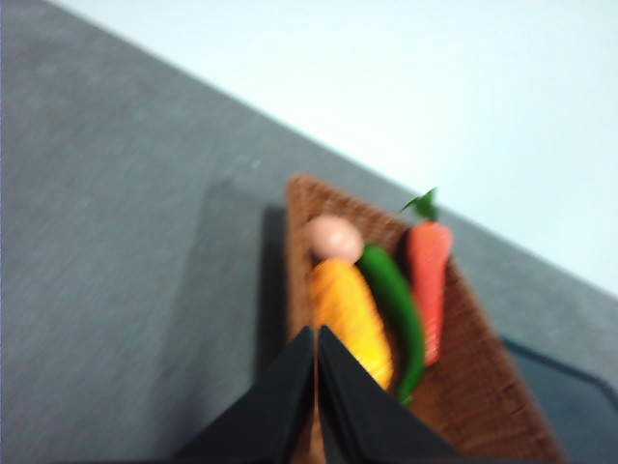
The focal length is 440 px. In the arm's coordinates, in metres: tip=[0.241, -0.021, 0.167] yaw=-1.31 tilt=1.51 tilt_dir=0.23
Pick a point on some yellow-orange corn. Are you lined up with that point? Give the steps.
Yellow-orange corn: at (350, 317)
Where the gripper would land, going straight down: below the picture
Gap right in the picture ≈ 0.063 m
Gap up in the picture ≈ 0.143 m
Picture right, in the arm's axes = (cos(yaw), sin(yaw)) = (cos(-1.31), sin(-1.31)) = (0.258, -0.966)
Picture up, in the arm's axes = (-sin(yaw), cos(yaw)) = (0.966, 0.258)
Move = gap right × picture right + gap up × picture up = 0.063 × (0.258, -0.966) + 0.143 × (0.966, 0.258) = (0.154, -0.024) m
Target = tip + move = (0.241, -0.021) + (0.154, -0.024) = (0.395, -0.045) m
Distance to move = √(0.154² + (-0.024)²) = 0.156 m
Lined up (within 0.02 m)? 0.156 ≥ 0.02, so no
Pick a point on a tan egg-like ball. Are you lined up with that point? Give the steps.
Tan egg-like ball: at (333, 237)
Where the gripper would land, going straight down: below the picture
Gap right in the picture ≈ 0.056 m
Gap up in the picture ≈ 0.264 m
Picture right, in the arm's axes = (cos(yaw), sin(yaw)) = (cos(-1.31), sin(-1.31)) = (0.258, -0.966)
Picture up, in the arm's axes = (-sin(yaw), cos(yaw)) = (0.966, 0.258)
Move = gap right × picture right + gap up × picture up = 0.056 × (0.258, -0.966) + 0.264 × (0.966, 0.258) = (0.269, 0.014) m
Target = tip + move = (0.241, -0.021) + (0.269, 0.014) = (0.510, -0.007) m
Distance to move = √(0.269² + 0.014²) = 0.269 m
Lined up (within 0.02 m)? 0.269 ≥ 0.02, so no
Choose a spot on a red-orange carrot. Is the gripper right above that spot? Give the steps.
Red-orange carrot: at (430, 280)
Where the gripper would land, going straight down: below the picture
Gap right in the picture ≈ 0.157 m
Gap up in the picture ≈ 0.258 m
Picture right, in the arm's axes = (cos(yaw), sin(yaw)) = (cos(-1.31), sin(-1.31)) = (0.258, -0.966)
Picture up, in the arm's axes = (-sin(yaw), cos(yaw)) = (0.966, 0.258)
Move = gap right × picture right + gap up × picture up = 0.157 × (0.258, -0.966) + 0.258 × (0.966, 0.258) = (0.290, -0.085) m
Target = tip + move = (0.241, -0.021) + (0.290, -0.085) = (0.531, -0.106) m
Distance to move = √(0.290² + (-0.085)²) = 0.302 m
Lined up (within 0.02 m)? 0.302 ≥ 0.02, so no
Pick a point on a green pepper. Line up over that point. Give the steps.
Green pepper: at (395, 301)
Where the gripper would land, going straight down: below the picture
Gap right in the picture ≈ 0.127 m
Gap up in the picture ≈ 0.230 m
Picture right, in the arm's axes = (cos(yaw), sin(yaw)) = (cos(-1.31), sin(-1.31)) = (0.258, -0.966)
Picture up, in the arm's axes = (-sin(yaw), cos(yaw)) = (0.966, 0.258)
Move = gap right × picture right + gap up × picture up = 0.127 × (0.258, -0.966) + 0.230 × (0.966, 0.258) = (0.255, -0.063) m
Target = tip + move = (0.241, -0.021) + (0.255, -0.063) = (0.496, -0.084) m
Distance to move = √(0.255² + (-0.063)²) = 0.263 m
Lined up to begin with (within 0.02 m)? 0.263 ≥ 0.02, so no
